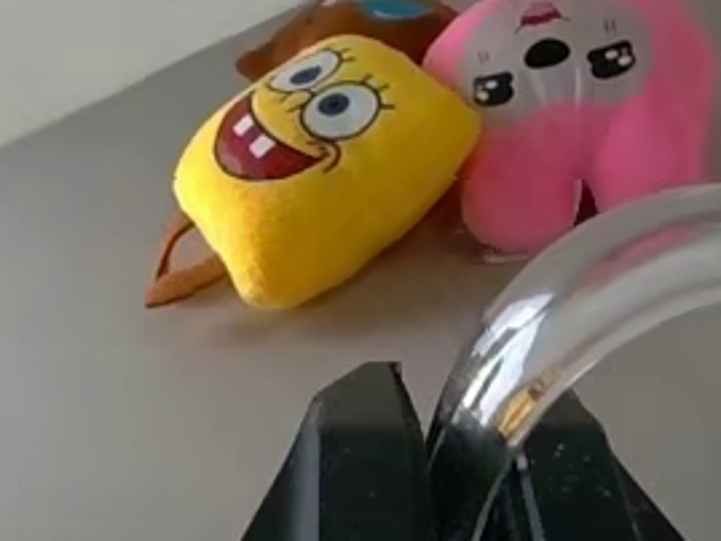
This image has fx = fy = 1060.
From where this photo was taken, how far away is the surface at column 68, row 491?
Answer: About 28.7 centimetres
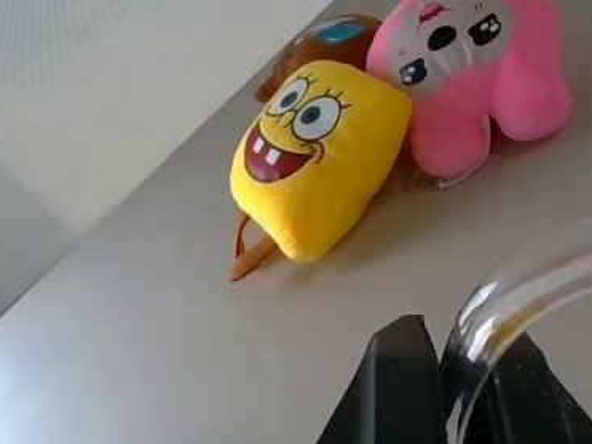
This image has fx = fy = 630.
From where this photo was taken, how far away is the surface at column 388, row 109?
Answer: About 28.5 centimetres
